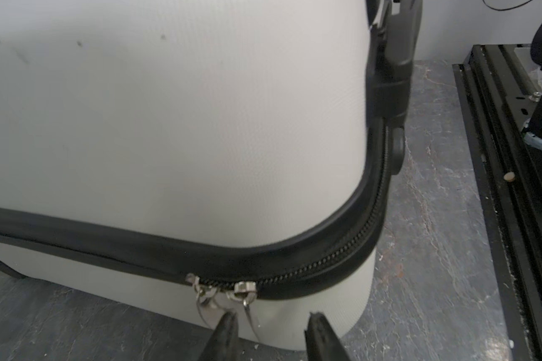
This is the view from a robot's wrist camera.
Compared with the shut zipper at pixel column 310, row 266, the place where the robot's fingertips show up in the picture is lower.
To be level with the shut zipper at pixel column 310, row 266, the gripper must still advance 2 centimeters.
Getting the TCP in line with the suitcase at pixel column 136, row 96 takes 4 centimeters to the left and 7 centimeters up.
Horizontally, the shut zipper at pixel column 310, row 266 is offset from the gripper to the right.
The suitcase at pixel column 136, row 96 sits 7 centimeters from the camera.
